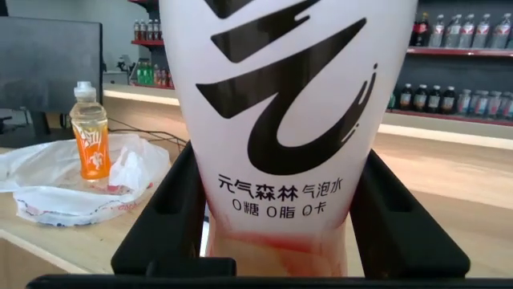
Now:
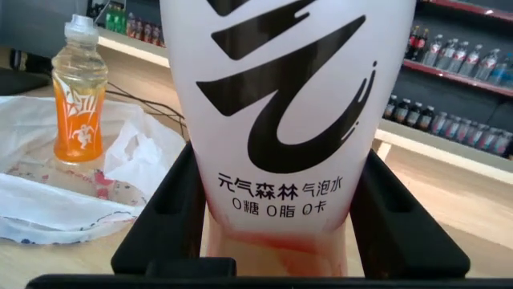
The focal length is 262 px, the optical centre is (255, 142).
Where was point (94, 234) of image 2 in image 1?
[100, 218]
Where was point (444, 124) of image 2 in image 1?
[470, 102]
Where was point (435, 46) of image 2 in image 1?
[438, 26]
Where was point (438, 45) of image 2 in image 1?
[441, 25]
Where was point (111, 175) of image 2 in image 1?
[114, 182]
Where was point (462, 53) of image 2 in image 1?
[470, 26]
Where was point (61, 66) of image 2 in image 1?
[74, 116]
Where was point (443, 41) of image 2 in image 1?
[446, 20]
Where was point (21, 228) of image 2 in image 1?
[56, 216]
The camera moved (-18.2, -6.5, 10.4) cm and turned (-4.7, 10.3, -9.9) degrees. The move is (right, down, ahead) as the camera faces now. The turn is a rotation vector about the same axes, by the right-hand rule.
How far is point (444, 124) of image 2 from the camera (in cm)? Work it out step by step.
In image 1: (470, 102)
Lens distortion: small
Corrected for the turn = (470, 102) rotated by (4.7, -10.3, 9.9) degrees = (407, 116)
Disparity in x = 407 − 444 = -37 px
Pixels from centre = 407 − 255 = 152 px
Depth = (focal length × move right − pixels from centre × move ahead) ÷ disparity = (262 × (-18.2) − 152 × 10.4) ÷ (-37) = (-4768.4 − 1580.8) ÷ (-37) = -6349.2 ÷ (-37) = 171.6 cm
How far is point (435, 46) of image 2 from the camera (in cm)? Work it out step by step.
In image 1: (438, 26)
Lens distortion: small
Corrected for the turn = (438, 26) rotated by (4.7, -10.3, 9.9) degrees = (397, 41)
Disparity in x = 397 − 435 = -38 px
Pixels from centre = 397 − 255 = 142 px
Depth = (focal length × move right − pixels from centre × move ahead) ÷ disparity = (262 × (-18.2) − 142 × 10.4) ÷ (-38) = (-4768.4 − 1476.8) ÷ (-38) = -6245.2 ÷ (-38) = 164.3 cm
